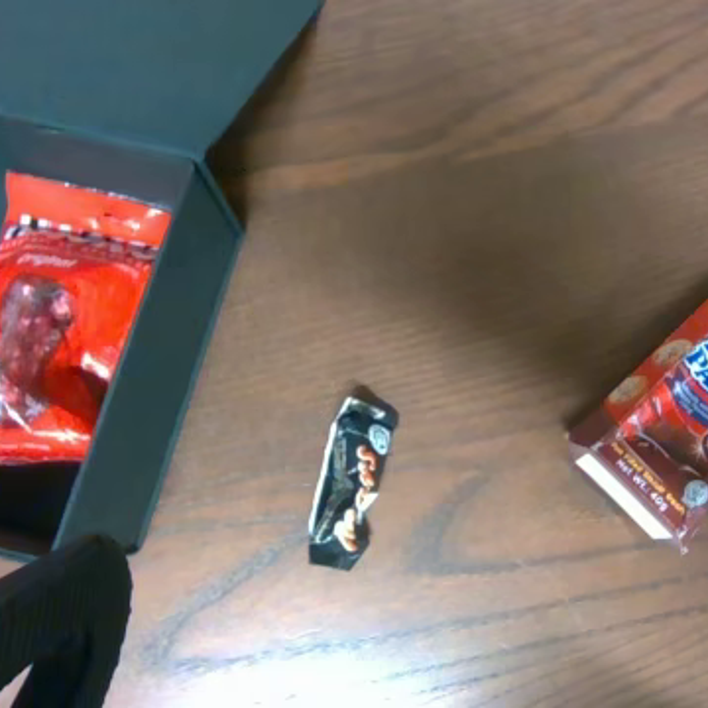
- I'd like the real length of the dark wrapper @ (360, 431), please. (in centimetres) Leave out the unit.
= 8.2
